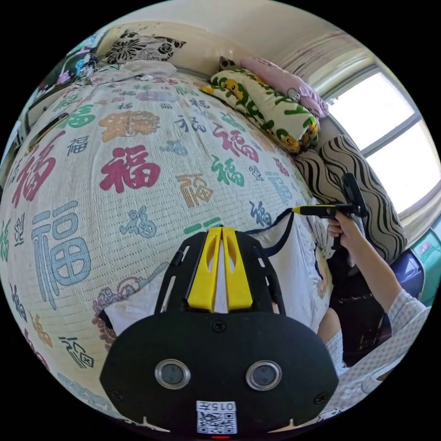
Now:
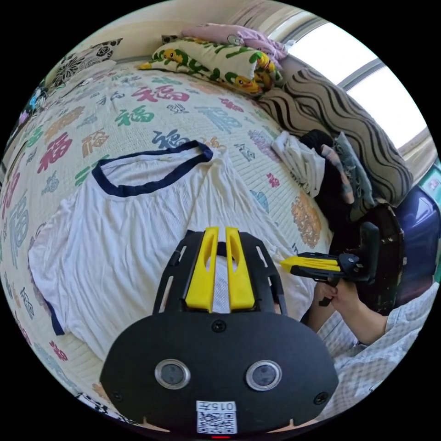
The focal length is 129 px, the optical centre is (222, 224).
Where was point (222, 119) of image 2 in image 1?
[282, 189]
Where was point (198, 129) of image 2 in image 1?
[273, 203]
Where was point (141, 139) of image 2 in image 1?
[243, 209]
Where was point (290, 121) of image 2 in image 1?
[318, 186]
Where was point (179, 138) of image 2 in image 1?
[264, 212]
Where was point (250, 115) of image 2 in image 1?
[293, 179]
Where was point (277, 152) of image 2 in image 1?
[311, 223]
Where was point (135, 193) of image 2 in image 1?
hidden
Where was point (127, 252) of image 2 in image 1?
hidden
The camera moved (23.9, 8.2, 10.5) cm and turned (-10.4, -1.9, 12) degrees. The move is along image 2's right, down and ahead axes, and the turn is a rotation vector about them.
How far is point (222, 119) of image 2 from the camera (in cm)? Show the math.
Same point in image 1: (282, 189)
Lens distortion: too large to triangulate
Estimated depth ~ 38.0 cm
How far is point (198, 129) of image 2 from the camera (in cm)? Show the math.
Same point in image 1: (273, 203)
Lens distortion: too large to triangulate
Estimated depth ~ 30.7 cm
